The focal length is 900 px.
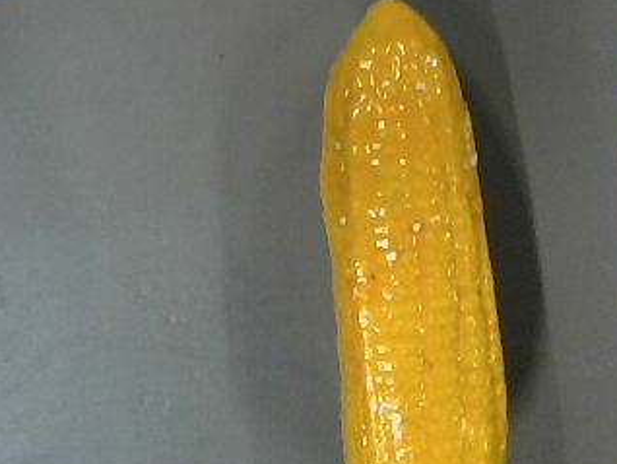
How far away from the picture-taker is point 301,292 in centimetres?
25.5

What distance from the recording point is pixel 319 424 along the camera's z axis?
26.3 cm

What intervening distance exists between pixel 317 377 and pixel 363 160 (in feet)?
0.242

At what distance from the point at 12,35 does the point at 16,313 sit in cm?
7.7

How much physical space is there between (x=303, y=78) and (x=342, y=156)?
34 millimetres

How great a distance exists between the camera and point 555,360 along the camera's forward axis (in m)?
0.262

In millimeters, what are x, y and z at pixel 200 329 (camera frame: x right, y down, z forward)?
(-31, 27, 256)

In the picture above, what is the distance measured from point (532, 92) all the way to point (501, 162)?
0.069 feet

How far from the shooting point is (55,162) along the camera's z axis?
244 millimetres

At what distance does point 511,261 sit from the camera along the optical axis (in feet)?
0.840

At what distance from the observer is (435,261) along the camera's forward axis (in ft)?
0.719

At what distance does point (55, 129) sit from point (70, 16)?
3.1 cm

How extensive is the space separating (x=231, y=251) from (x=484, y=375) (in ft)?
0.250

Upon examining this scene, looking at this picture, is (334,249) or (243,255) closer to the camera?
(334,249)

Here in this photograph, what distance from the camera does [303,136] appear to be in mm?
246

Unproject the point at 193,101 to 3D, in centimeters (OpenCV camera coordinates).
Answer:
(-3.2, -3.6, 24.3)

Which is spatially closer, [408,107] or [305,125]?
[408,107]

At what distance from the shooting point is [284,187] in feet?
0.816

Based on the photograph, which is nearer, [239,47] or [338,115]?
[338,115]

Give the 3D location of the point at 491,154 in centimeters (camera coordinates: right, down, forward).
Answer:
(5.1, -2.2, 24.9)

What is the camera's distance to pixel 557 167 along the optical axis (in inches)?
9.87
